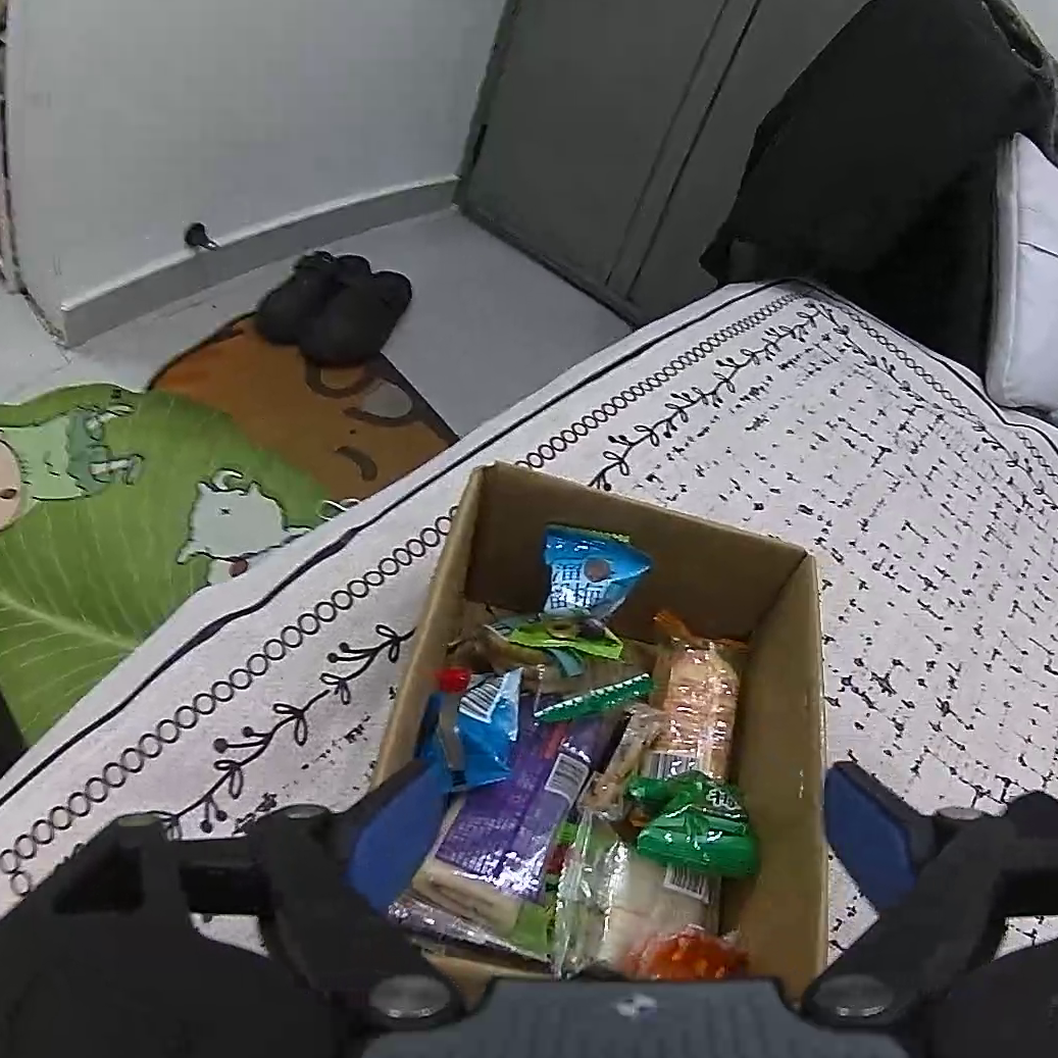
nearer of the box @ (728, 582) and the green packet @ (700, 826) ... The green packet
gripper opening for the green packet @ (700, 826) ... 4 cm
